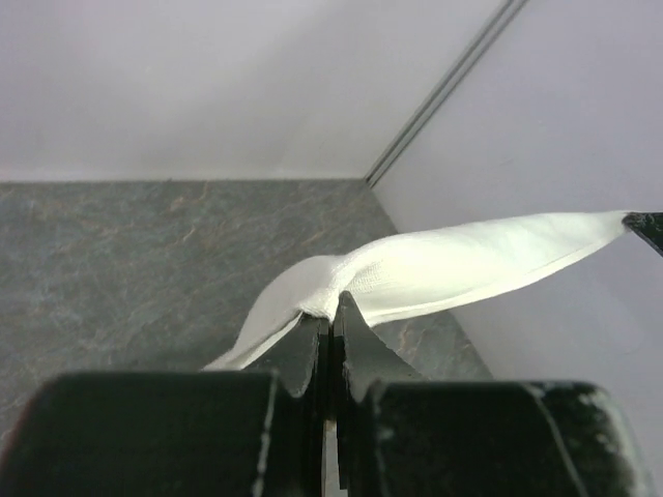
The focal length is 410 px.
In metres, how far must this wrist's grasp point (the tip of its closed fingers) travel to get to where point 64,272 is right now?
0.509

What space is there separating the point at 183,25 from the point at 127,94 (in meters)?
0.124

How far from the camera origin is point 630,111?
0.650 metres

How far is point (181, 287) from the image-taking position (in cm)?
59.3

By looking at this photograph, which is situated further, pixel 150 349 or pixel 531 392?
pixel 150 349

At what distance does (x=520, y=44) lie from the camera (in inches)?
29.85

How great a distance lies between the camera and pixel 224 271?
64.8 centimetres

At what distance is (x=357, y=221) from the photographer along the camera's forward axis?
90.7cm

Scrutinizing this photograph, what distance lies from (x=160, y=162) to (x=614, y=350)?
0.848 meters

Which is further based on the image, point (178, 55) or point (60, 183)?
point (60, 183)

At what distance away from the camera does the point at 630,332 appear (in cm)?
68.6

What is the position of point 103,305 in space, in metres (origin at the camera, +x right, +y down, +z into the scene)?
(-0.302, 0.072, 0.520)

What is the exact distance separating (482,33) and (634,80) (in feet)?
0.936

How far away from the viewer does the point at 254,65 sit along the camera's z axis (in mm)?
610

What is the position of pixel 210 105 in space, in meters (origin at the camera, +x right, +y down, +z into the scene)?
(-0.197, -0.226, 0.631)

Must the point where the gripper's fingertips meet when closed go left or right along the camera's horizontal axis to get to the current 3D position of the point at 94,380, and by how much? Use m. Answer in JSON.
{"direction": "left", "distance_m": 0.019}

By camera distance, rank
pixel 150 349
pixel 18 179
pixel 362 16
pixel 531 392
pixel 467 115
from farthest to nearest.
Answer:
pixel 467 115 → pixel 362 16 → pixel 18 179 → pixel 150 349 → pixel 531 392

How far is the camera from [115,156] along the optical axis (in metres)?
0.621

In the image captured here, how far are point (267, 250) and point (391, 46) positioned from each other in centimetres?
42.1

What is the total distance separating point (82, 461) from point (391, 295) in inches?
6.38

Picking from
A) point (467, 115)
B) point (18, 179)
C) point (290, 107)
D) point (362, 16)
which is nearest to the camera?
point (18, 179)

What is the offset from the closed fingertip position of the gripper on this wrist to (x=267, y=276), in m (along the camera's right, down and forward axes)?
(-0.115, 0.027, 0.535)

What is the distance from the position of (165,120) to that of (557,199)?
2.263 feet

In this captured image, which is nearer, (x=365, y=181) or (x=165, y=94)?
(x=165, y=94)

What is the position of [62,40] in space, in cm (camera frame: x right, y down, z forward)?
(-31.4, -23.9, 45.9)

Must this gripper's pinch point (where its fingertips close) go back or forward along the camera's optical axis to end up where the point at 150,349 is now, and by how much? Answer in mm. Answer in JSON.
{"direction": "forward", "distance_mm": 369}

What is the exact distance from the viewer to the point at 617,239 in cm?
68.3
